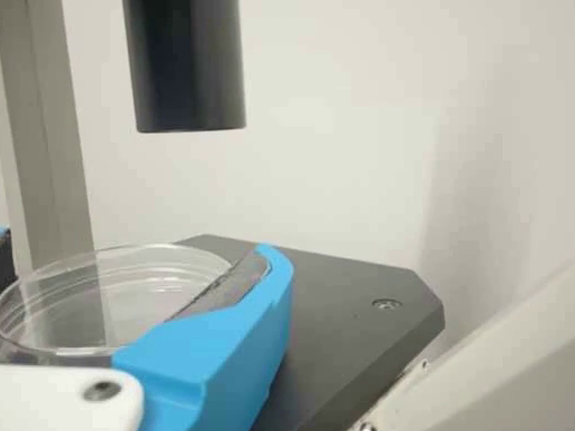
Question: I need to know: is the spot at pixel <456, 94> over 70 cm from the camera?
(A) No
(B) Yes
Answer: A

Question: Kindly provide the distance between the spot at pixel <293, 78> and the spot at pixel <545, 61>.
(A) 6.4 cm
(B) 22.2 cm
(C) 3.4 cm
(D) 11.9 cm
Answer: B

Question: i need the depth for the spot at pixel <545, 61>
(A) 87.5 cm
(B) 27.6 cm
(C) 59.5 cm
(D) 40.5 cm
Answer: D

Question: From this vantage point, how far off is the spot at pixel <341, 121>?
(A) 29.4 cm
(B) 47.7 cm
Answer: B

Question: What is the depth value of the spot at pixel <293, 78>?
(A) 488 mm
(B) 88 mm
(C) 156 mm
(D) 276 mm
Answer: A

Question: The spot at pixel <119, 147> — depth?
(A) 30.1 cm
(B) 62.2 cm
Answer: B

